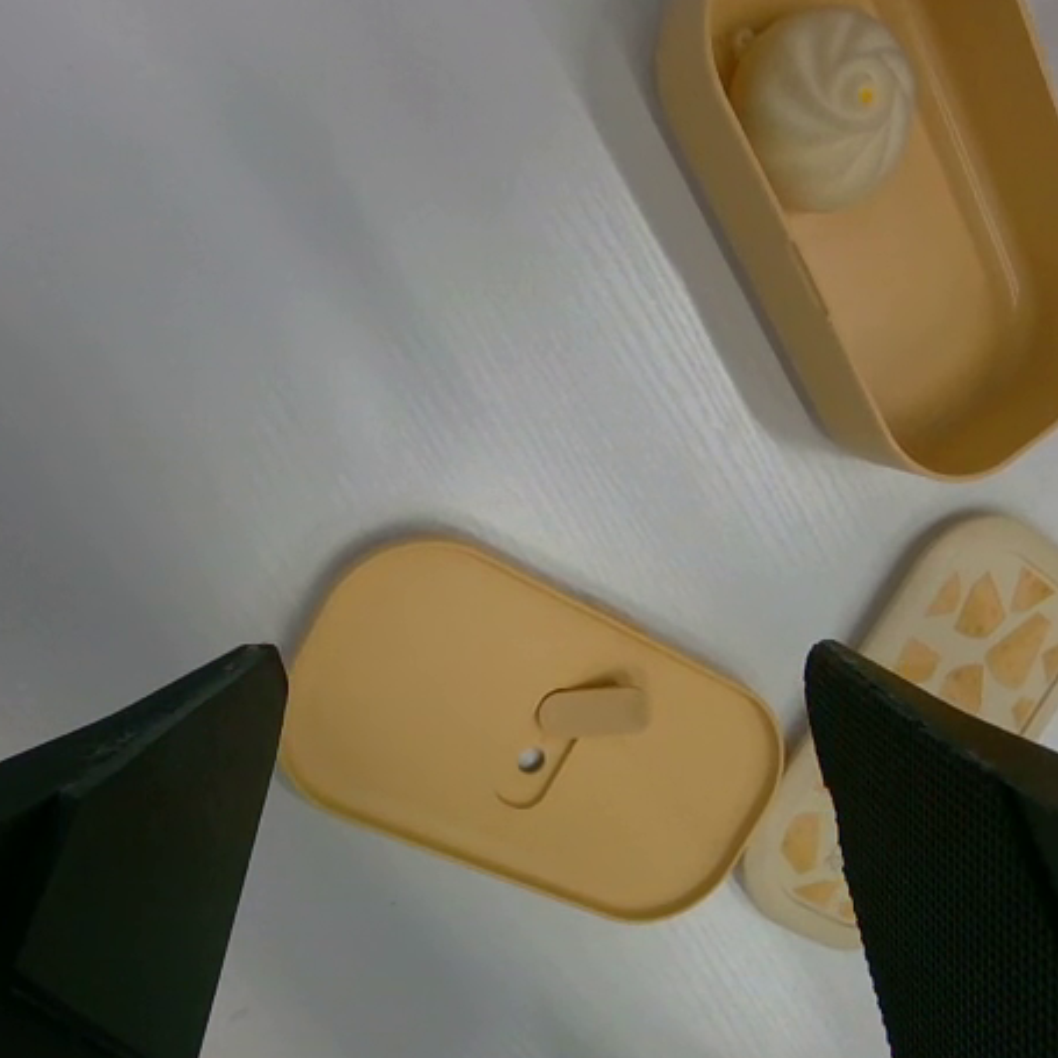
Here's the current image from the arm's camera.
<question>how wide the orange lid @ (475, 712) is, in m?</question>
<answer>roughly 0.101 metres</answer>
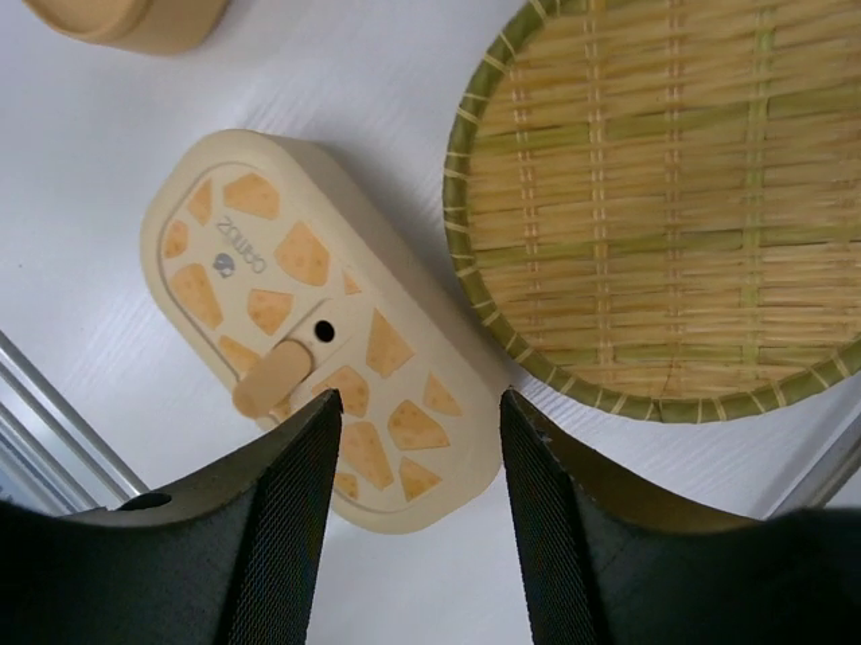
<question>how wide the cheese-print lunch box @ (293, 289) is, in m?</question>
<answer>roughly 0.100 metres</answer>
